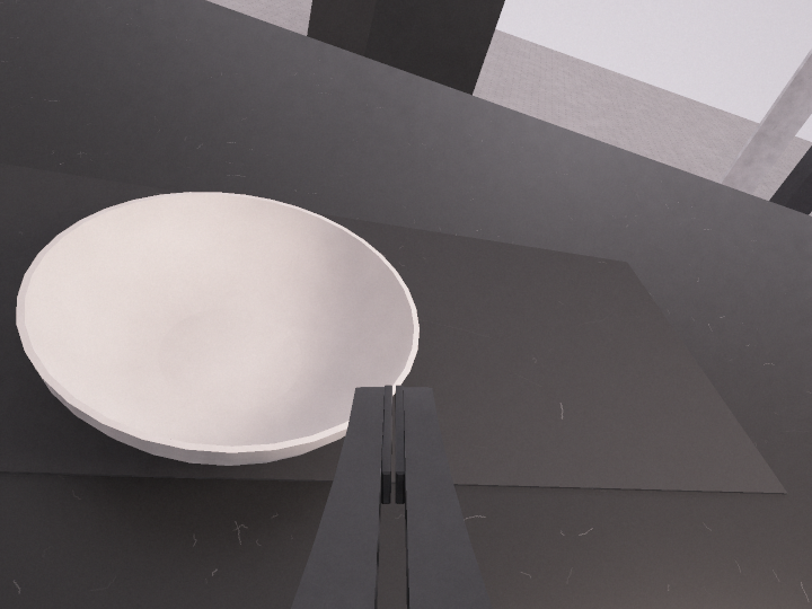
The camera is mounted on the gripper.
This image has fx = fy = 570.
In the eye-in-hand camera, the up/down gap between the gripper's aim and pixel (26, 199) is 0.011 m up.
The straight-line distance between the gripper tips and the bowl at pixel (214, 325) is 0.228 m.
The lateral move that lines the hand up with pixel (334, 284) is 0.039 m to the left.
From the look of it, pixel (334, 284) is 0.364 m from the camera.
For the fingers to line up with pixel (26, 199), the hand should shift 0.244 m to the left.
